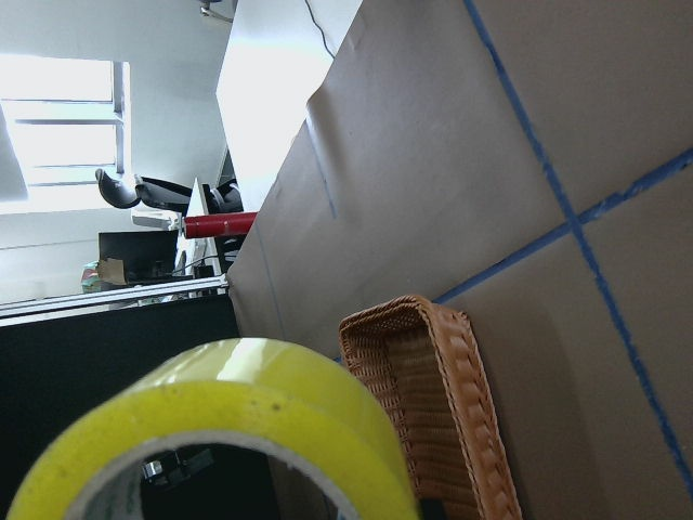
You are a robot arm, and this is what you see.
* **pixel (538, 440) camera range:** 478 mm
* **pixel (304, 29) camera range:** 1098 mm
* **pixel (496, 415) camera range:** 526 mm
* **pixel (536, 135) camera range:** 437 mm
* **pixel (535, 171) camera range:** 443 mm
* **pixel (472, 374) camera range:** 520 mm
